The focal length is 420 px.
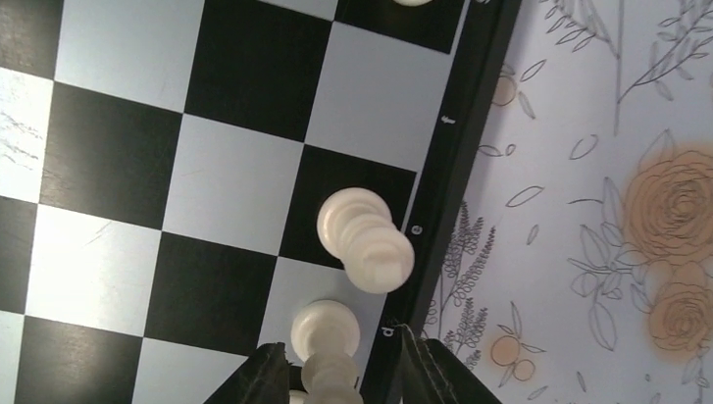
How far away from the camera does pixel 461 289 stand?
0.142 metres

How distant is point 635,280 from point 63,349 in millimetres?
184

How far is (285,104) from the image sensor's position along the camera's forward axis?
10.9cm

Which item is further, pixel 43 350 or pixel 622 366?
pixel 622 366

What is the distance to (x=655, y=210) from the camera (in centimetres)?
14.5

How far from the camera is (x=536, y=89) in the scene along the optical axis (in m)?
0.134

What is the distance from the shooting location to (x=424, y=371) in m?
0.080

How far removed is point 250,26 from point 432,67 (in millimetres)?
48

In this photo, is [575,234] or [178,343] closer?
[178,343]

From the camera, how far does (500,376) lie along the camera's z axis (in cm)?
15.0

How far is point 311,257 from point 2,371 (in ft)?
0.302

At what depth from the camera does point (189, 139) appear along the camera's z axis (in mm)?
108

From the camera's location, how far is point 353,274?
0.258 ft

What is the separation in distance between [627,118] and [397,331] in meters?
0.101

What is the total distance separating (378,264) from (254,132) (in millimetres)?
55

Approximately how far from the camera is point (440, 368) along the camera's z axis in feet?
0.250

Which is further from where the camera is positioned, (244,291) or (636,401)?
(636,401)

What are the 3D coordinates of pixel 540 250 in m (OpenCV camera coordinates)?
(0.062, 0.016, 0.143)

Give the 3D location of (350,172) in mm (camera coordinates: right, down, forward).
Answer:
(-2, -8, 114)

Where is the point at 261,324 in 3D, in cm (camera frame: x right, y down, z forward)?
(-2.7, 3.5, 11.8)

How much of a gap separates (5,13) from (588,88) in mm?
162
